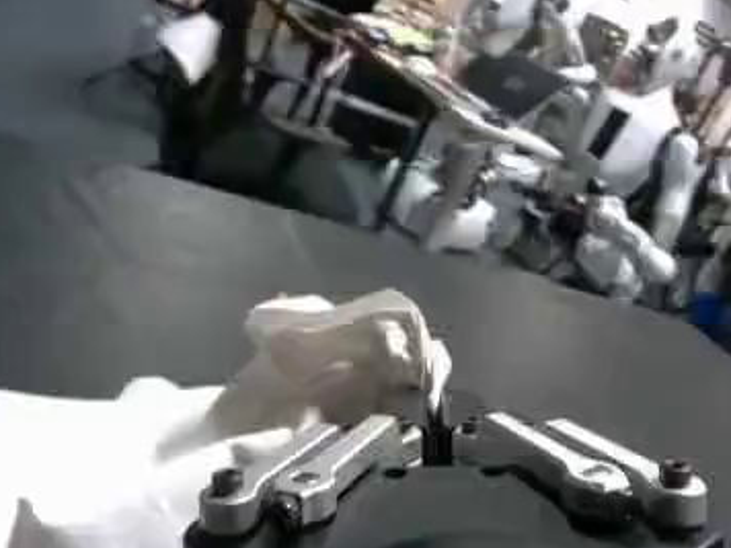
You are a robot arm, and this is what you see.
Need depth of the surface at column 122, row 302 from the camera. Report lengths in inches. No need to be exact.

17 in

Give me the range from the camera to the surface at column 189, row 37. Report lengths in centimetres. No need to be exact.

339 cm

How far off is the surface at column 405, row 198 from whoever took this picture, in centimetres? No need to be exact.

307 cm

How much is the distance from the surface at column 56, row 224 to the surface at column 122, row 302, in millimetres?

93 mm

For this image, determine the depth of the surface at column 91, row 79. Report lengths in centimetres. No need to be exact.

332 cm

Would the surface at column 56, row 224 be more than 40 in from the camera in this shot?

nope

